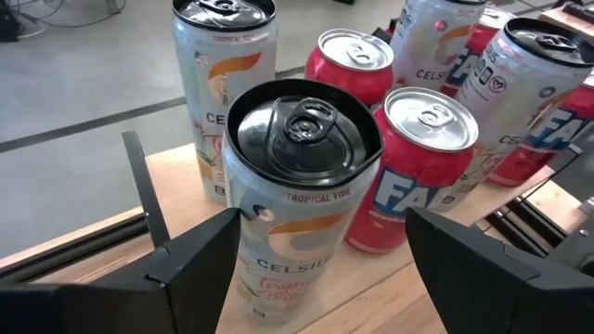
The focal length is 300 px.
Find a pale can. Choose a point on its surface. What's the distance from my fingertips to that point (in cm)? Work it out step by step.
Where the fingertips would meet: at (326, 222), depth ≈ 11.0 cm
Pale can: at (535, 64), depth ≈ 17.1 cm
Ahead = object depth - fingertip depth = 17.1 - 11.0 = 6.1 cm
Right of the fingertips ≈ 12.6 cm
Down from the fingertips ≈ -8.0 cm
Distance = √(ahead² + right² + down²) = √(6.1² + 12.6² + (-8.0)²) = 16.1 cm
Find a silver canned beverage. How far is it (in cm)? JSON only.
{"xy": [225, 28], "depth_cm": 14.3}
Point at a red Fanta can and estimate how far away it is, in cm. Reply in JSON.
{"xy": [566, 123], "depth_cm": 23.7}
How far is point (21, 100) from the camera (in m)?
1.674
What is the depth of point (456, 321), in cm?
7.9
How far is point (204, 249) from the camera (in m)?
0.074
